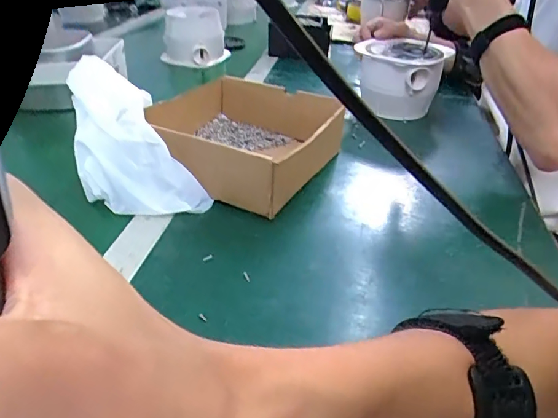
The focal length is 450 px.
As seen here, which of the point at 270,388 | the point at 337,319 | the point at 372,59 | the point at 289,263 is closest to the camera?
the point at 270,388

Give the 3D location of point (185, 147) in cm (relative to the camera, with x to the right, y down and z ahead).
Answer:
(-9.9, -6.6, 47.3)

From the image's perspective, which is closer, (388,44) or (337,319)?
(337,319)

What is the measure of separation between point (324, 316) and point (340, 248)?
0.095 meters

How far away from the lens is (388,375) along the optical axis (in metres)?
0.146

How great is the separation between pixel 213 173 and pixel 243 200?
1.69 inches

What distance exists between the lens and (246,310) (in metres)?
0.371

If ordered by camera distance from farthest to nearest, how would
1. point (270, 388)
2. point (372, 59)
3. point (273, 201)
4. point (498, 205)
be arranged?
point (372, 59), point (498, 205), point (273, 201), point (270, 388)

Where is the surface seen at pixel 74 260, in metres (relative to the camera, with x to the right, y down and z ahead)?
(-0.040, 0.010, 0.087)

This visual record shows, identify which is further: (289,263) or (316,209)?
(316,209)

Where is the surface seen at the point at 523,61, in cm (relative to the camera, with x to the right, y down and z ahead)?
(29.3, -17.8, 53.5)

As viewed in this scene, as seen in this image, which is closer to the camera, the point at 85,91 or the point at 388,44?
the point at 85,91

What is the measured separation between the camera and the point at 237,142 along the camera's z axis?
615 mm

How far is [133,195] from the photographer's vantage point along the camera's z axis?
0.466 meters

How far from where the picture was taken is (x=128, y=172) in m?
0.472

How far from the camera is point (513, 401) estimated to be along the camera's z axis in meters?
0.185

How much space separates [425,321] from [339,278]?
194mm

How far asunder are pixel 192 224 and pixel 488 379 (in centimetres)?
33.7

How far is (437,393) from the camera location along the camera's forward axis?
165 mm

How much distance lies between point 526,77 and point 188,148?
16.16 inches

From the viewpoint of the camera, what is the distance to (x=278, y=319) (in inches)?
14.22

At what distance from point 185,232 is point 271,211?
0.090m

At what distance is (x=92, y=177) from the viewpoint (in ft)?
1.568
